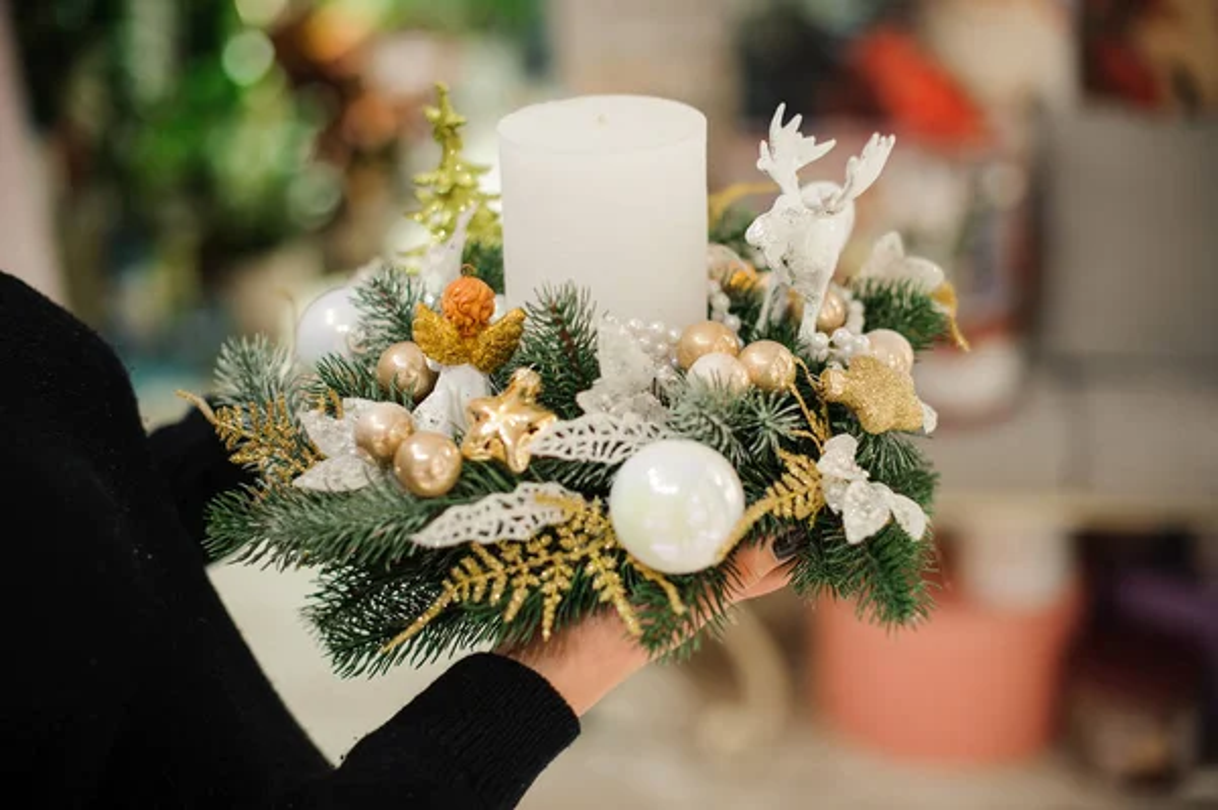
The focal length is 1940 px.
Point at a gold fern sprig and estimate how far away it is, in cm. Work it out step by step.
Pixel: (545, 571)
Edge pixels: (382, 648), (666, 579)
Size in pixels = sqrt((666 - 382)^2 + (648 - 579)^2) = 292 px
Real size: about 9.9 cm
Distance = focal length * real size / size in pixels = 1940 * 9.9 / 292 = 65.8 cm
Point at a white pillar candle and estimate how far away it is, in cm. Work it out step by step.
Pixel: (607, 204)
Edge pixels: (536, 104), (691, 321)
Size in pixels = sqrt((691 - 536)^2 + (321 - 104)^2) = 267 px
Real size: about 9.6 cm
Distance = focal length * real size / size in pixels = 1940 * 9.6 / 267 = 69.8 cm
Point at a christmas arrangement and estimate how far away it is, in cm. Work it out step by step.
Pixel: (593, 398)
Edge pixels: (210, 508), (953, 313)
Size in pixels = sqrt((953 - 210)^2 + (508 - 313)^2) = 768 px
Real size: about 27.0 cm
Distance = focal length * real size / size in pixels = 1940 * 27.0 / 768 = 68.2 cm
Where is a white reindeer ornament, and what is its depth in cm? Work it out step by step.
Pixel: (808, 214)
Edge pixels: (800, 329), (825, 143)
Size in pixels = sqrt((825 - 800)^2 + (329 - 143)^2) = 188 px
Real size: about 6.7 cm
Distance = focal length * real size / size in pixels = 1940 * 6.7 / 188 = 69.1 cm
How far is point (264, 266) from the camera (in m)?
1.943
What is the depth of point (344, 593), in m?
0.690
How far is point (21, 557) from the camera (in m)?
0.634
